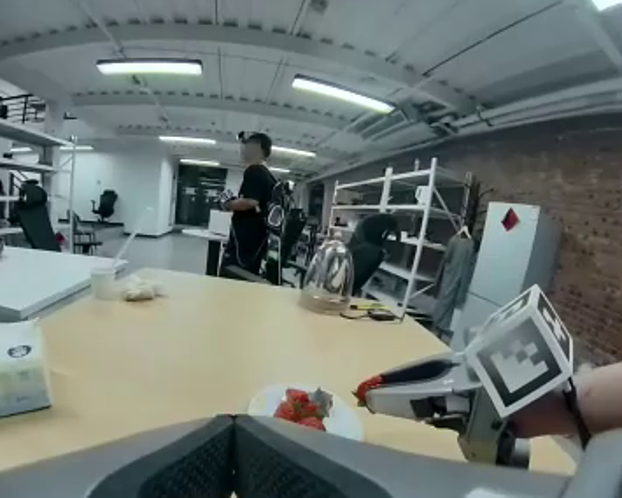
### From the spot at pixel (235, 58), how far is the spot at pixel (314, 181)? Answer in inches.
Looks like 106.0 inches.

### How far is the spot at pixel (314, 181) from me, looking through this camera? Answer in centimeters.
511.5 centimeters or so.

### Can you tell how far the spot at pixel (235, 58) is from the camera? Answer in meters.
2.752 meters or so.

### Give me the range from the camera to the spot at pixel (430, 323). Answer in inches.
133.8 inches from the camera.

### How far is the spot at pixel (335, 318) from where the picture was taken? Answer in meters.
I'd say 0.762 meters.

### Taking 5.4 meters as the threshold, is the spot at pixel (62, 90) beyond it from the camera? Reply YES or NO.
NO

